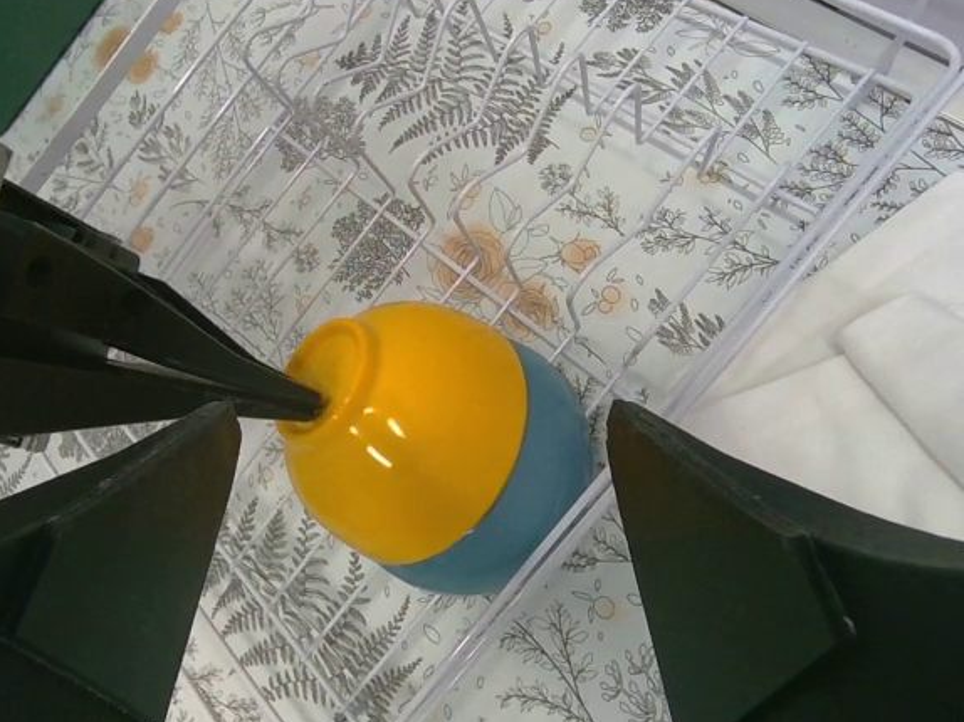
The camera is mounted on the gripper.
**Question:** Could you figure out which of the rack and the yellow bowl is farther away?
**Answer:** The rack.

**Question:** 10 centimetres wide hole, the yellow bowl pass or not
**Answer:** Yes.

